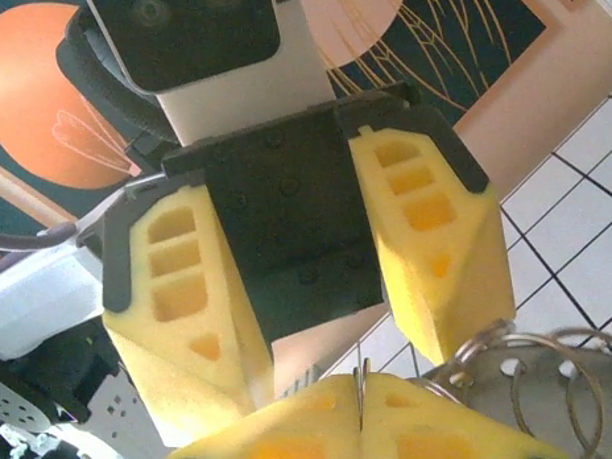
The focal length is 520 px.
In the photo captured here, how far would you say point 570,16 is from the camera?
0.660 metres

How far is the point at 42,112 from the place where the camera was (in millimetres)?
760

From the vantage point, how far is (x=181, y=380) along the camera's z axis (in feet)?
0.322

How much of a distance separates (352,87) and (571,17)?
1.017ft

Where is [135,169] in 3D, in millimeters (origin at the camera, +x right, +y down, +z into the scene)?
(-248, -88, 782)

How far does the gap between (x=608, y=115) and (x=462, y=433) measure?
0.676m

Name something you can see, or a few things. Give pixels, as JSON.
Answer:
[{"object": "keyring", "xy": [588, 404]}]

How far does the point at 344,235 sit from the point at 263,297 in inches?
1.27

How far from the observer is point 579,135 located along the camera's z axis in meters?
0.644

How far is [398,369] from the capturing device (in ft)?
2.192

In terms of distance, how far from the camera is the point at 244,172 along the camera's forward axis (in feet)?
0.502

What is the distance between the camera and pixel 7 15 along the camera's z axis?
27.87 inches

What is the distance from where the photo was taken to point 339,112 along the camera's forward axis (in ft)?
0.486

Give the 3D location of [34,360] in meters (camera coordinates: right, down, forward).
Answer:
(-0.210, 0.102, 0.425)

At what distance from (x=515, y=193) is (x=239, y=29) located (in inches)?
24.86

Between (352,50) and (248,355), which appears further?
(352,50)

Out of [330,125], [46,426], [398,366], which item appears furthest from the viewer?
[398,366]
